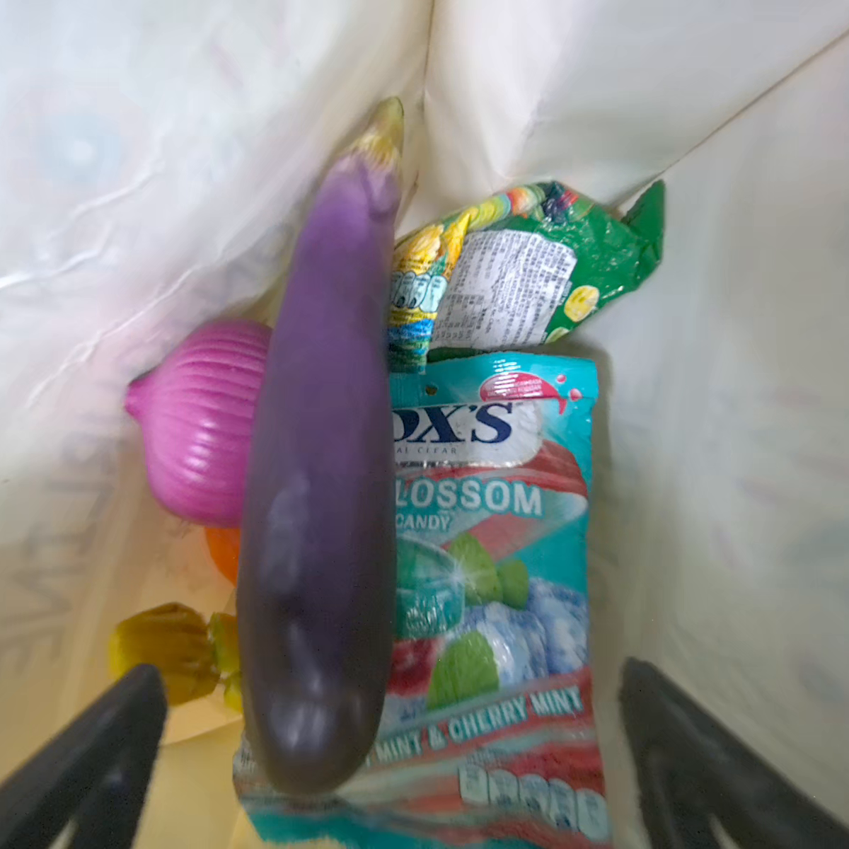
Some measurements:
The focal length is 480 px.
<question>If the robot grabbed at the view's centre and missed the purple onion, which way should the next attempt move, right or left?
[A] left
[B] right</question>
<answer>A</answer>
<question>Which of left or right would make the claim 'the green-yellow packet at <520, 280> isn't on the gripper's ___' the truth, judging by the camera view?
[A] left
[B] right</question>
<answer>A</answer>
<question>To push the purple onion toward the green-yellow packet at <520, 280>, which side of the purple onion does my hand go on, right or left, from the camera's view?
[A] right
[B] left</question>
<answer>B</answer>
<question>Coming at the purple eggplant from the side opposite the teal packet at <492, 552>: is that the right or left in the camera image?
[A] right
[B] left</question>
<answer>B</answer>
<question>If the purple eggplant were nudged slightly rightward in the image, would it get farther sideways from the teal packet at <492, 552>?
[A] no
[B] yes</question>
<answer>A</answer>
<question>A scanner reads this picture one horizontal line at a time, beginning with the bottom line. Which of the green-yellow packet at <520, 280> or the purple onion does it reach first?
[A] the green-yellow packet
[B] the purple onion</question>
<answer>B</answer>
